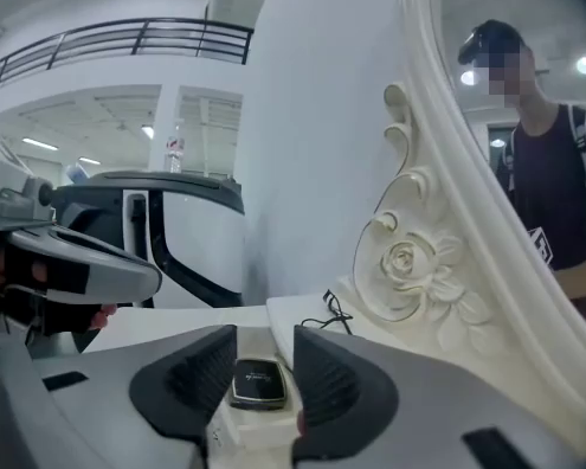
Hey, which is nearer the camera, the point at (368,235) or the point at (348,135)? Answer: I'd say the point at (368,235).
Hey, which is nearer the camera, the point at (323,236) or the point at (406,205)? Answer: I'd say the point at (406,205).
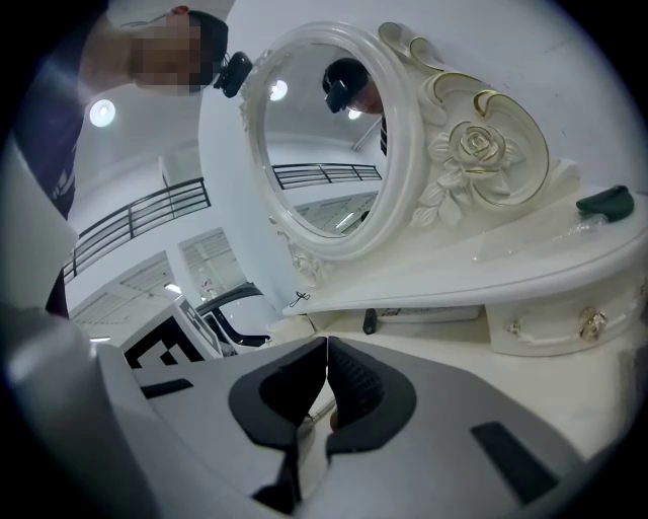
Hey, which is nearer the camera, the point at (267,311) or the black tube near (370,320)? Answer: I'd say the black tube near (370,320).
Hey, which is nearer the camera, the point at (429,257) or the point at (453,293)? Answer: I'd say the point at (453,293).
